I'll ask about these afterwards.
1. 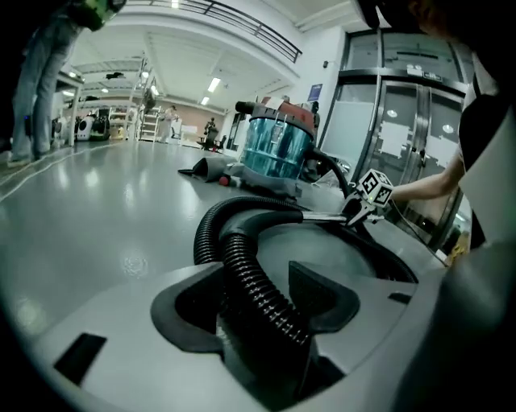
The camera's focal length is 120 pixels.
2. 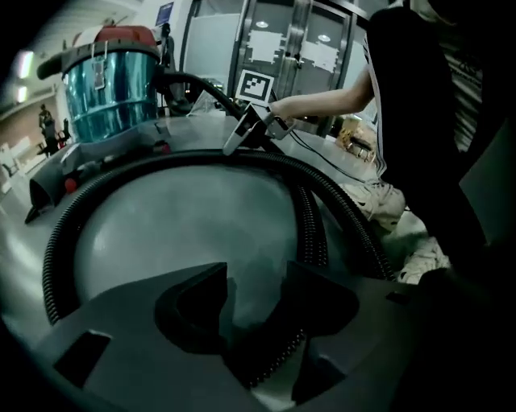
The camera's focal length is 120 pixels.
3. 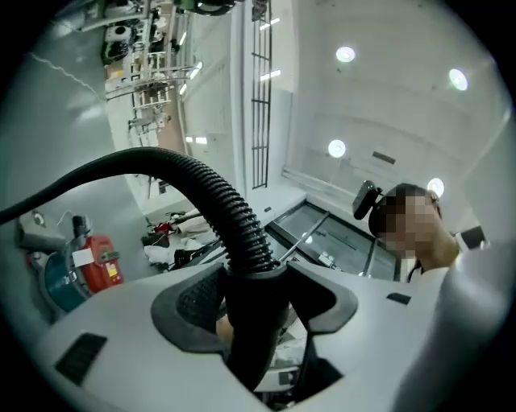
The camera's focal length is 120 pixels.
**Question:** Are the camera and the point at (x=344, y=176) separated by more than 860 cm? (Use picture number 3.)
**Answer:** nope

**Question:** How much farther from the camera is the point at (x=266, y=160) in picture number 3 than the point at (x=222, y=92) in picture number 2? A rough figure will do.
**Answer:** 360 cm

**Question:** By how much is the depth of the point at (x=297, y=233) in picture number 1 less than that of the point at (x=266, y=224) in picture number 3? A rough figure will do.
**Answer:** 298 cm

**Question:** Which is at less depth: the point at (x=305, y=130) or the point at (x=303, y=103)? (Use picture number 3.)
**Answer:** the point at (x=303, y=103)

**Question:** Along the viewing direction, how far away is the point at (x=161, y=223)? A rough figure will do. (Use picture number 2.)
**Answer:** 15 cm

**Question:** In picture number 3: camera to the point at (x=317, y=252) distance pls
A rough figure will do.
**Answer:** 252 cm

